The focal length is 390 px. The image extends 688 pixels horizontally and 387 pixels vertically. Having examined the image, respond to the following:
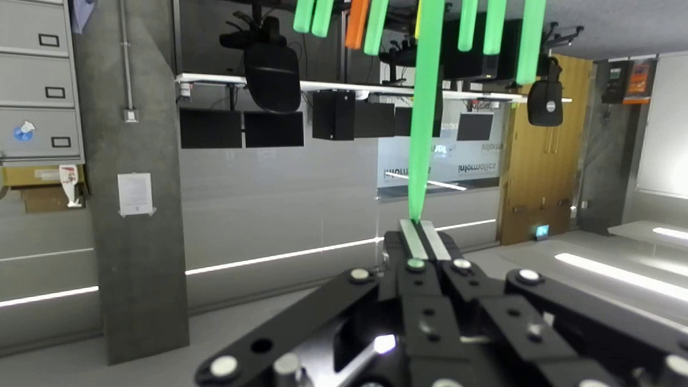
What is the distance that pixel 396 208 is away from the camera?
15.469 feet

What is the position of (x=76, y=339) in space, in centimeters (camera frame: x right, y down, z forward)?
(-216.1, 117.6, 313.1)

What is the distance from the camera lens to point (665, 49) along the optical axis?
5.04 m

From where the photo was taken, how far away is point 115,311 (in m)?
2.93

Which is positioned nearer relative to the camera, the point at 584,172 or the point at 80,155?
the point at 80,155

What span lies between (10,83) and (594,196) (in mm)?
7193

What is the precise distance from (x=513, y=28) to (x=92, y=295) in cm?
441.9

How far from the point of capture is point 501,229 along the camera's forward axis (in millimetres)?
5672

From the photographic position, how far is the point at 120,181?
2767mm

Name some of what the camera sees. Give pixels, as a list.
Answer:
- thin light-green plastic straw [425, 106]

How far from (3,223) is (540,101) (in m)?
4.91

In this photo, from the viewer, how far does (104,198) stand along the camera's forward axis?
108.03 inches

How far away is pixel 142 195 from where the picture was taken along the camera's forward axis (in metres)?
2.86

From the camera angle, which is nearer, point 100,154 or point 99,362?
point 100,154

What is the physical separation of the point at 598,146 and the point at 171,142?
612.0cm

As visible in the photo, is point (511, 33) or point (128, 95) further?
point (511, 33)

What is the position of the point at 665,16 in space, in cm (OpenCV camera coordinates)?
(294.1, -161.7, 366.6)

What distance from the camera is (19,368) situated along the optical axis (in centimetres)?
288.2
